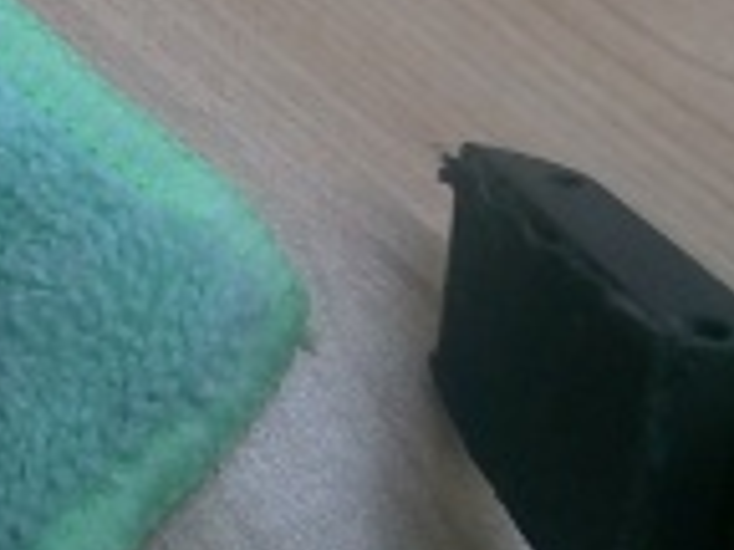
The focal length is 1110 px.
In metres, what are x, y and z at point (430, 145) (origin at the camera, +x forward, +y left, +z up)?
(0.122, -0.006, 0.014)

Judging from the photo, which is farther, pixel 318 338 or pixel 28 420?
pixel 318 338

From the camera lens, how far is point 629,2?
132 mm

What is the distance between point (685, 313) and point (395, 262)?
4.6 centimetres

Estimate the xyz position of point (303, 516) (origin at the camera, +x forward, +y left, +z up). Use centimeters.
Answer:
(10.7, 0.6, -2.2)

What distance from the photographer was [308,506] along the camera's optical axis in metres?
0.108

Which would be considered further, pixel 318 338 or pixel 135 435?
pixel 318 338

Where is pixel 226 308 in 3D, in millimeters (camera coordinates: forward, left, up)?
(92, 12, -3)

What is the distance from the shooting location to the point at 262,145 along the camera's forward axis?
0.388 feet

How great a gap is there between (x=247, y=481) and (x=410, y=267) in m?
0.028

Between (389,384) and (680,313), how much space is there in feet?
0.142

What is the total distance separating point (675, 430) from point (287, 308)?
44 mm

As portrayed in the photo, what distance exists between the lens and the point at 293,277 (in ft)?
0.369

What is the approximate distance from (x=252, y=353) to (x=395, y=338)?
0.023 metres

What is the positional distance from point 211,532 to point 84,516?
0.85 inches

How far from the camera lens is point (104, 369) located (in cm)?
8.9

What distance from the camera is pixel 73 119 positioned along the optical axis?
9.4 cm

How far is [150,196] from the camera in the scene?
9.3 cm

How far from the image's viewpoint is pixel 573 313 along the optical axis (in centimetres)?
7.9

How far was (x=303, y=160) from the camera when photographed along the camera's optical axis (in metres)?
0.119
